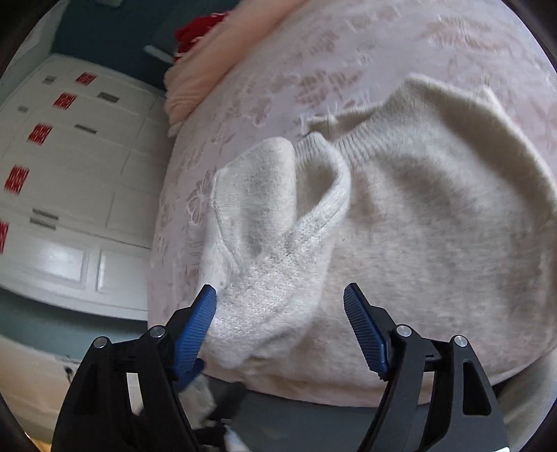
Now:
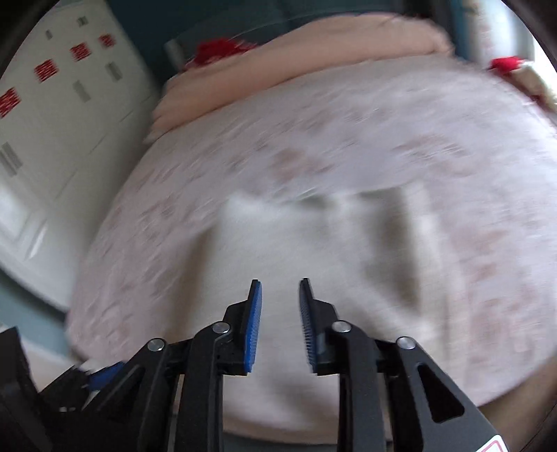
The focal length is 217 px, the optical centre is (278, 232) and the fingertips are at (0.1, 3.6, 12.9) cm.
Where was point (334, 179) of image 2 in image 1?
[369, 82]
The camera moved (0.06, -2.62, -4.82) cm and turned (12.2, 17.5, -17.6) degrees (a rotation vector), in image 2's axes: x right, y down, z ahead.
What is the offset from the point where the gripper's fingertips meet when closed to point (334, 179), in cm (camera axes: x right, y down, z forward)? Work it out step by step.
Same point in image 1: (369, 82)
Lens distortion: too large to triangulate
Depth ≈ 33.8 cm
Right of the camera ≈ 9.1 cm
Down from the camera ≈ -8.7 cm
From the fingertips = (right, down, depth) − fingertips = (9.1, -8.7, 33.8) − (0.1, 3.6, 12.9) = (9.0, -12.3, 20.9) cm
Would the fingertips close on that exact spot? no
